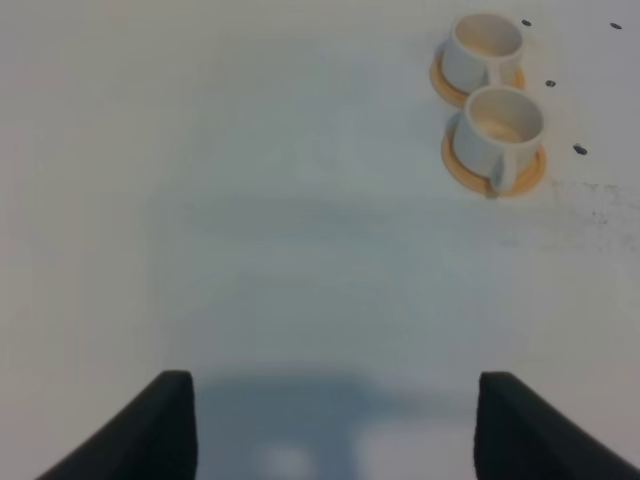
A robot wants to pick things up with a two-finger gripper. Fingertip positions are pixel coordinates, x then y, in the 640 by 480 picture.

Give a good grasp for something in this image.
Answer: [[439, 125], [547, 166]]

